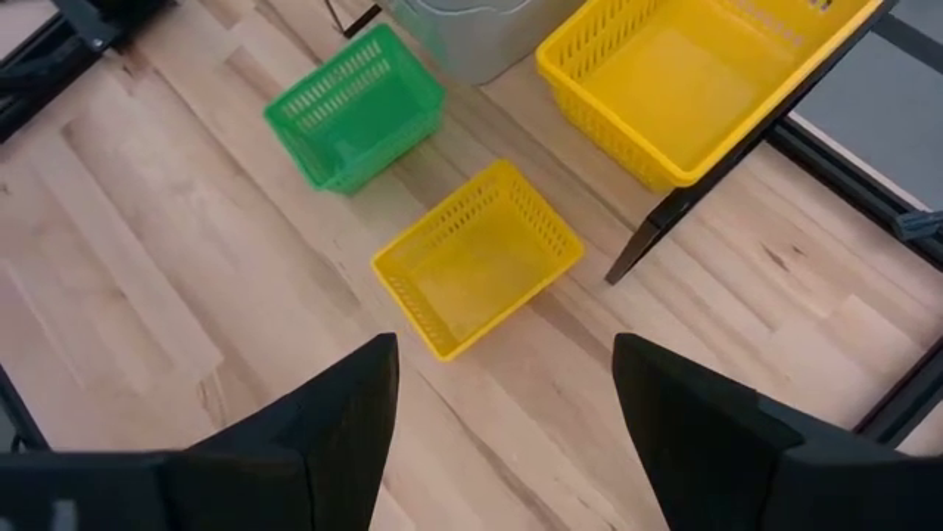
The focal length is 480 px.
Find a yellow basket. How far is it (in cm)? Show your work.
Pixel: (492, 245)
Edges: (436, 207), (516, 308)
Span in pixels = √((516 − 436)² + (308 − 207)²) = 129 px
True span ≈ 11.9 cm
Depth = focal length × true span / span in pixels = 480 × 11.9 / 129 = 44.3 cm
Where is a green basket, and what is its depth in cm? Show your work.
Pixel: (358, 111)
Edges: (295, 161), (421, 64)
Span in pixels = √((421 − 295)² + (161 − 64)²) = 159 px
True span ≈ 15.6 cm
Depth = focal length × true span / span in pixels = 480 × 15.6 / 159 = 47.1 cm
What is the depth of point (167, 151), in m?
0.547
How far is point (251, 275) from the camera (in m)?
0.497
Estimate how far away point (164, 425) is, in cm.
47.1
